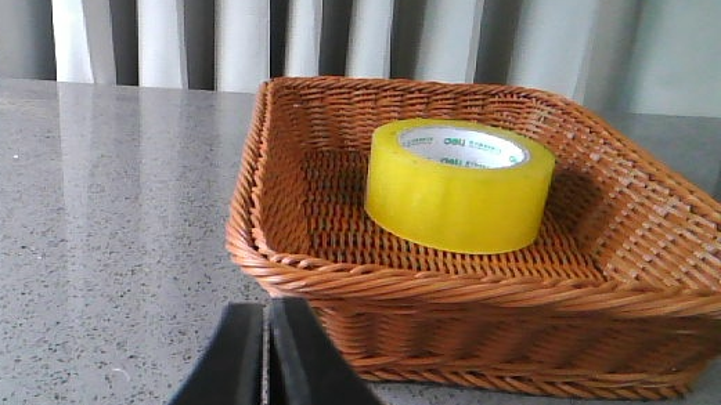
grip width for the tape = 11.0 centimeters
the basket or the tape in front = the basket
